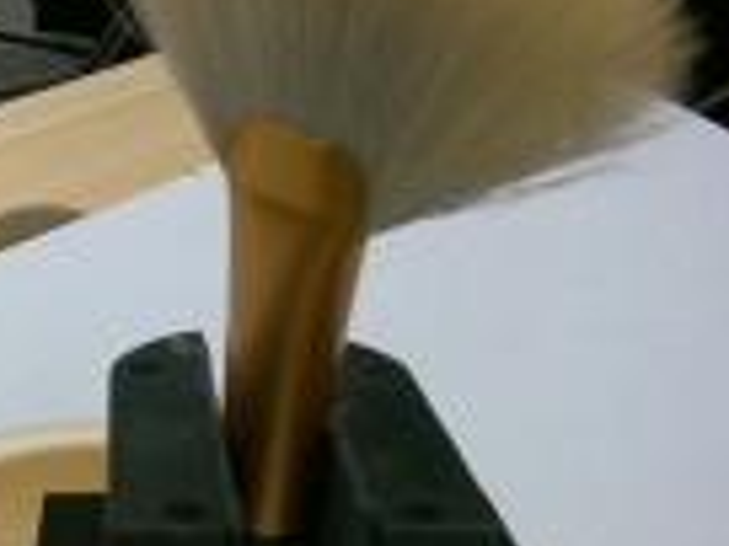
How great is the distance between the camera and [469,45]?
0.08 metres

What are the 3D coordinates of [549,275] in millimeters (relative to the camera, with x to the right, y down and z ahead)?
(56, 1, 382)

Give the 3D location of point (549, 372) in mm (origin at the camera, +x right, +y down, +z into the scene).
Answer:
(51, 29, 345)

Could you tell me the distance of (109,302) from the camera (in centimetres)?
33.1

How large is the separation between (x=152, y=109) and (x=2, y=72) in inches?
54.40

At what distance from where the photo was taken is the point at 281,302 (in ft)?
0.30

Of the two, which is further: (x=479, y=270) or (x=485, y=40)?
(x=479, y=270)

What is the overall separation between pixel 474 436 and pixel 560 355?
0.05 m

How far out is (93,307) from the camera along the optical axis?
0.33 m

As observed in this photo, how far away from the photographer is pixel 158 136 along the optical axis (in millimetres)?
447

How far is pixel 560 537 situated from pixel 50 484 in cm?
17.1

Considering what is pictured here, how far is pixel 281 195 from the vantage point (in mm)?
86

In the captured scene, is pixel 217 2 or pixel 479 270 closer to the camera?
pixel 217 2

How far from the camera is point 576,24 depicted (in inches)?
3.31

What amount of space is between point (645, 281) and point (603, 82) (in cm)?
31.2

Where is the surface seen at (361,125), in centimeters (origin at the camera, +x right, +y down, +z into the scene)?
(-0.1, -1.0, 8.4)

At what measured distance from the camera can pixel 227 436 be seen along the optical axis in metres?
0.10

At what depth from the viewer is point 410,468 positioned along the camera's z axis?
90 mm

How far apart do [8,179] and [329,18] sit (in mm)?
350

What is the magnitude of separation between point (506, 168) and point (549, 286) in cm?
29.1
